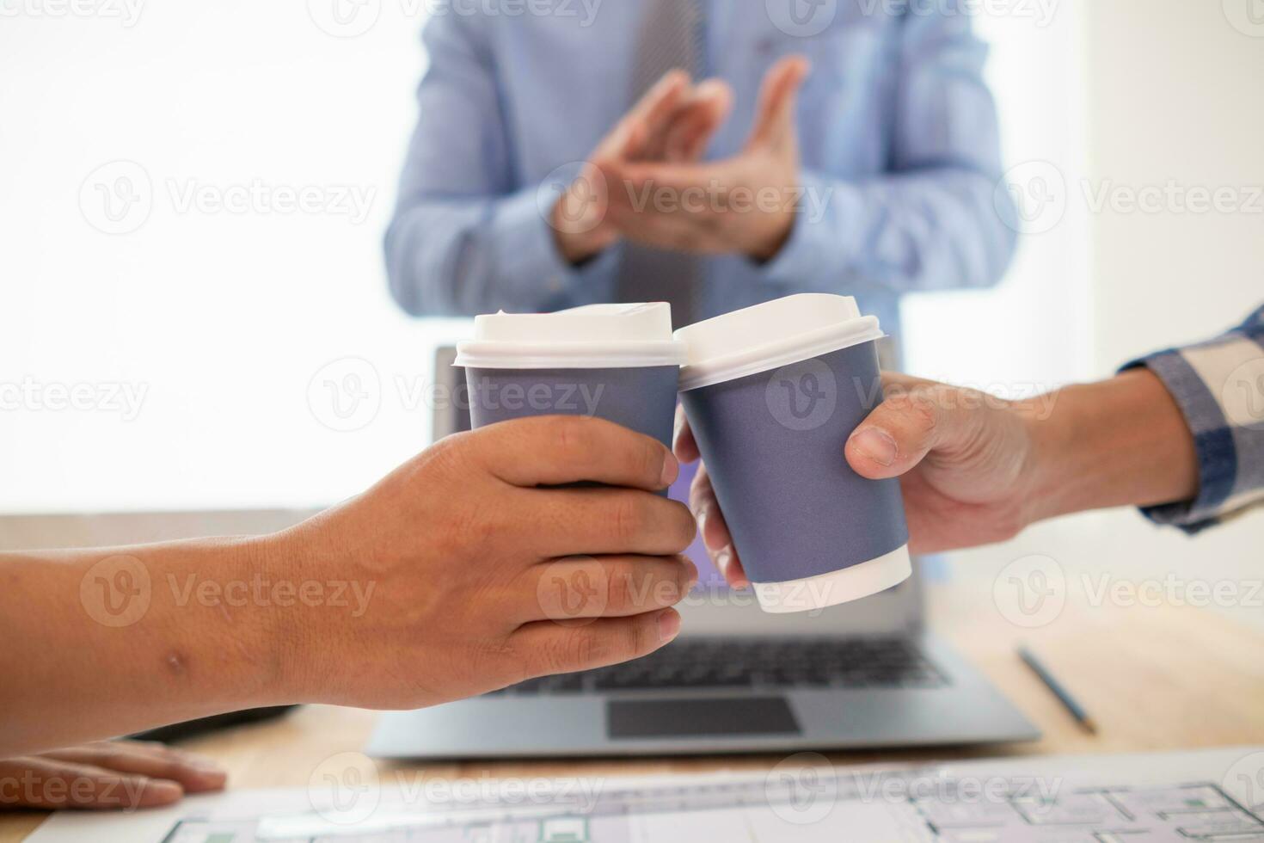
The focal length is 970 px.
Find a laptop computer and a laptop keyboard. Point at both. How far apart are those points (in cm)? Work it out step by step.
Laptop computer: pixel (727, 681), depth ≈ 52.5 cm
Laptop keyboard: pixel (758, 667), depth ≈ 54.1 cm
Gap in the image plane ≈ 1.9 cm
Depth gap = 54.1 - 52.5 = 1.6 cm
Straight-line distance = √(gap in the image plane² + depth gap²) = √(1.9² + 1.6²) = 2.5 cm
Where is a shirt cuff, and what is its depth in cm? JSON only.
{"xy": [1204, 441], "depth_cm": 46.3}
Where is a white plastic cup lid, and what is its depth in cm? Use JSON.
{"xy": [574, 340], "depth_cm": 31.1}
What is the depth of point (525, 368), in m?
0.311
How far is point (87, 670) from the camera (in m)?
0.323
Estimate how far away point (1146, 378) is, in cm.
47.6
